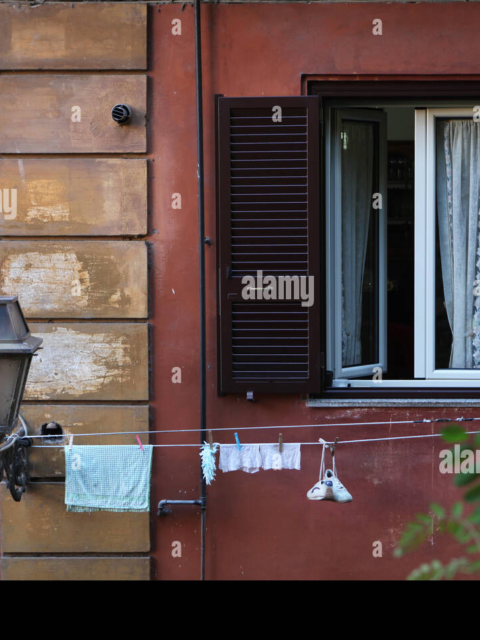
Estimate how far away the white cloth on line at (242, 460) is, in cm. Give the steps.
Opposite edges: (219, 458), (261, 458)
True size ≈ 26.8 cm
Size in the image = 261 − 219 = 42 px
Focal length ≈ 830 px
Depth = focal length × true size / size in the image = 830 × 26.8 / 42 = 529.6 cm
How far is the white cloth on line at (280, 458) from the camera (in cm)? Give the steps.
Opposite edges: (260, 456), (300, 456)
True size ≈ 25.3 cm
Size in the image = 300 − 260 = 40 px
Depth = focal length × true size / size in the image = 830 × 25.3 / 40 = 525.0 cm
